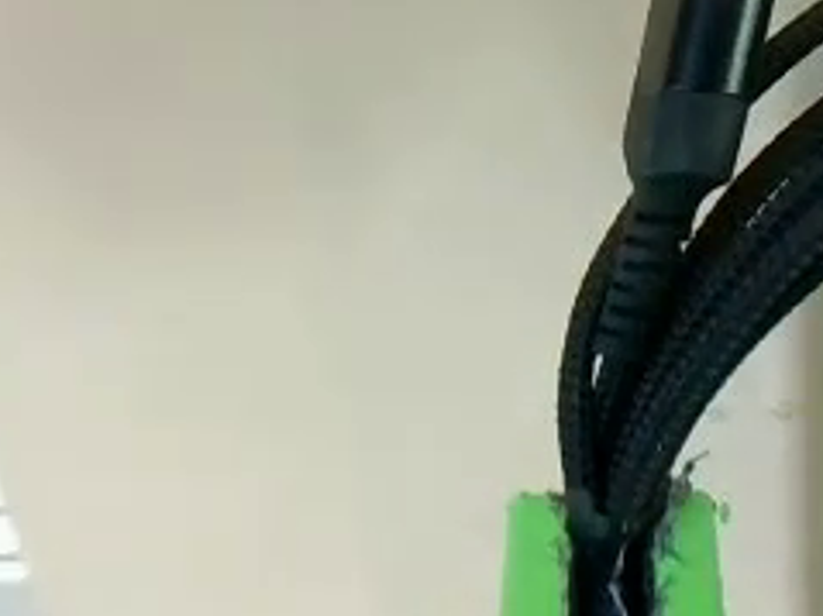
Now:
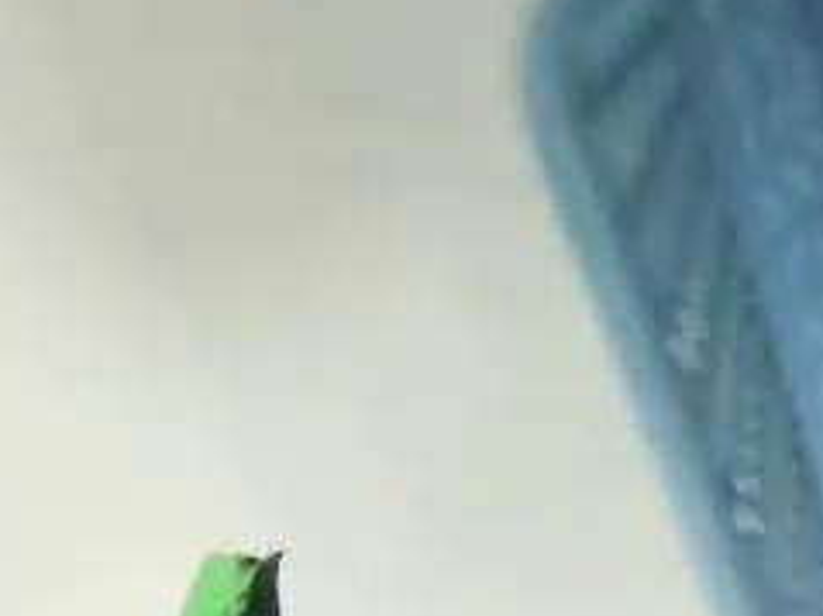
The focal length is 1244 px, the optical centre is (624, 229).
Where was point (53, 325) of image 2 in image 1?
[191, 227]
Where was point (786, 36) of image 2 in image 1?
out of view
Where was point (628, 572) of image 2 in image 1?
hidden
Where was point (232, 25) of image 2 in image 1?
[459, 2]
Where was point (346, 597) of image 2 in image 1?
[405, 516]
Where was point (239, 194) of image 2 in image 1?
[420, 149]
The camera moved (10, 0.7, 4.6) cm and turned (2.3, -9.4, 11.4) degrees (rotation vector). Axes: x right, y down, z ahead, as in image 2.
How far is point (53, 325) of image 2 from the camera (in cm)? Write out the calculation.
In image 1: (191, 227)
Lens distortion: too large to triangulate
Depth ~ 34.0 cm
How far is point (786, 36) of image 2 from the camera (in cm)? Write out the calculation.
In image 1: out of view, so can't triangulate
Depth ~ 29.0 cm
